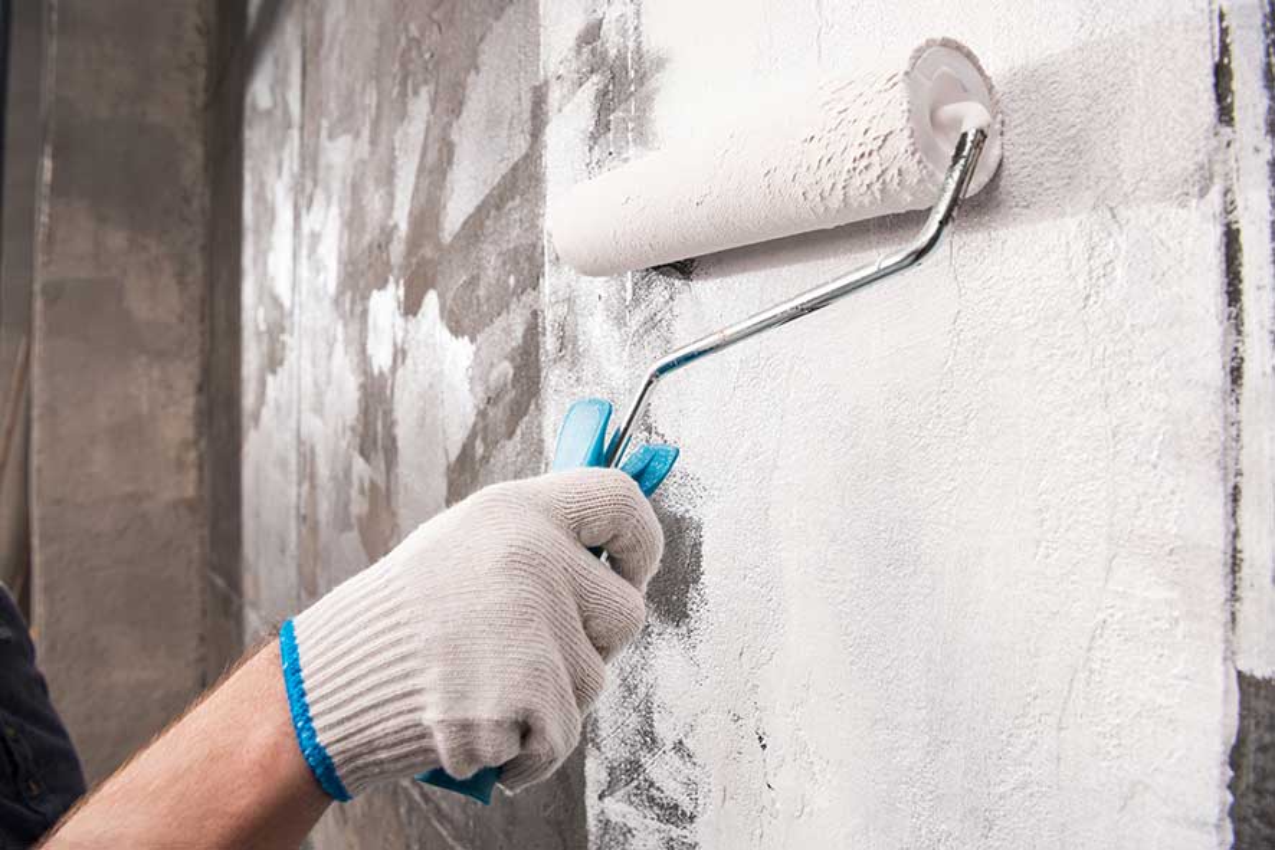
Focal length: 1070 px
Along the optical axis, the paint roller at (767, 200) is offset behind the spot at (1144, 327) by 5.0 cm.
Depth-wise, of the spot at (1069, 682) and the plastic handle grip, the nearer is the spot at (1069, 682).
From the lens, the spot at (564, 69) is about 51.1 cm away.
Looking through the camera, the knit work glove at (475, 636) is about 34.6 cm away.
